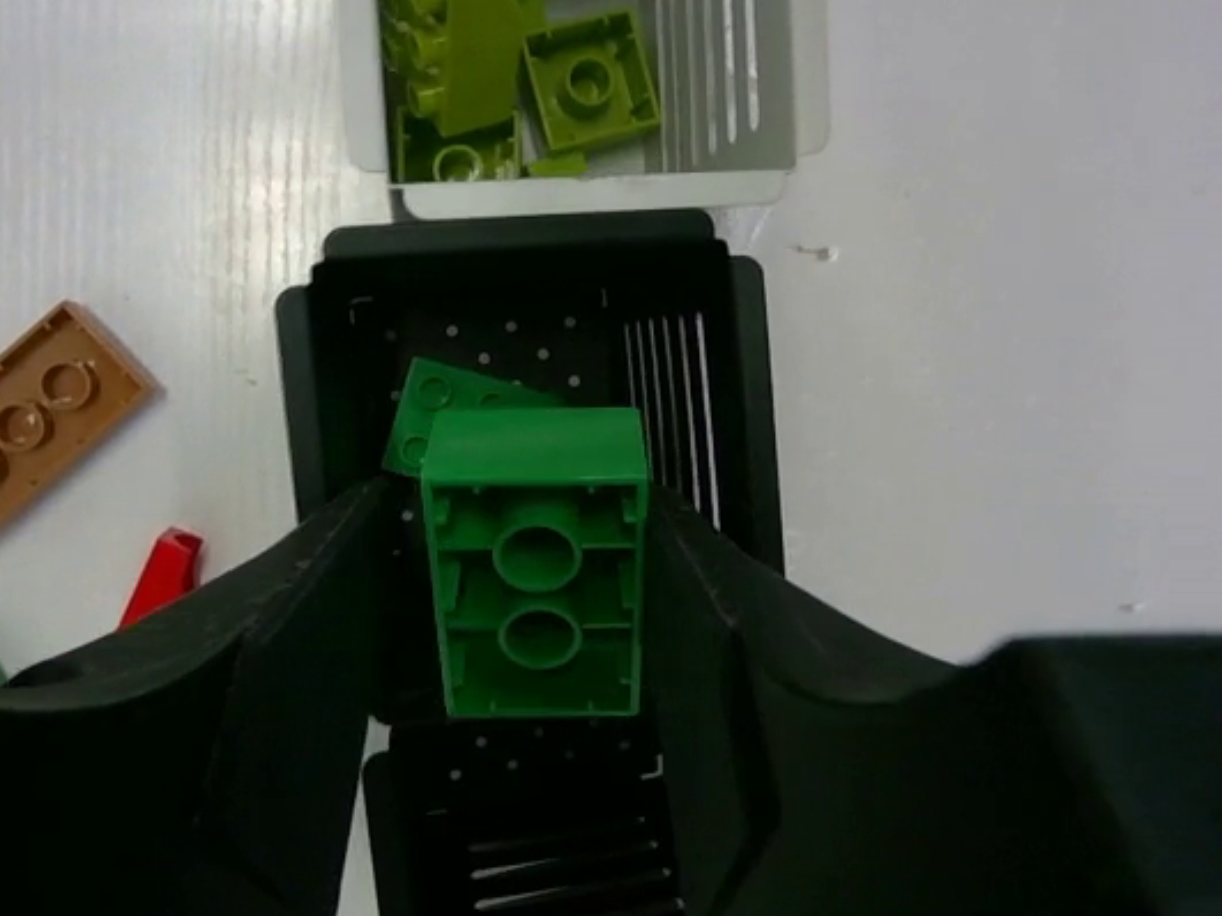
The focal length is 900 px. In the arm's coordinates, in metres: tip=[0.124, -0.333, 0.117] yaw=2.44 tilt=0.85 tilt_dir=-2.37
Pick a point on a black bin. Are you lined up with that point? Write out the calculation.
Black bin: at (732, 394)
Where the gripper would land, going straight down: (510, 506)
Error right in the image: about 0.043 m
Error up in the image: about 0.018 m
Image right, in the arm's axes = (cos(yaw), sin(yaw)) = (cos(2.44), sin(2.44)) = (-0.764, 0.645)
Image up, in the arm's axes = (-sin(yaw), cos(yaw)) = (-0.645, -0.764)
Move = error right * image right + error up * image up = 0.043 * (-0.764, 0.645) + 0.018 * (-0.645, -0.764) = (-0.044, 0.014) m
New position = tip + move = (0.124, -0.333) + (-0.044, 0.014) = (0.080, -0.319) m
Length of the move = sqrt((-0.044)^2 + 0.014^2) = 0.046 m
Lined up (within 0.02 m)? 0.046 >= 0.02, so no
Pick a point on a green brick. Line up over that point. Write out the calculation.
Green brick: at (539, 601)
Where the gripper would land, going straight down: (510, 506)
Error right in the image: about 0.003 m
Error up in the image: about -0.013 m
Image right, in the arm's axes = (cos(yaw), sin(yaw)) = (cos(2.44), sin(2.44)) = (-0.764, 0.645)
Image up, in the arm's axes = (-sin(yaw), cos(yaw)) = (-0.645, -0.764)
Move = error right * image right + error up * image up = 0.003 * (-0.764, 0.645) + (-0.013) * (-0.645, -0.764) = (0.006, 0.012) m
New position = tip + move = (0.124, -0.333) + (0.006, 0.012) = (0.130, -0.321) m
Length of the move = sqrt(0.006^2 + 0.012^2) = 0.013 m
Lined up before the move (within 0.02 m)? 0.013 < 0.02, so yes
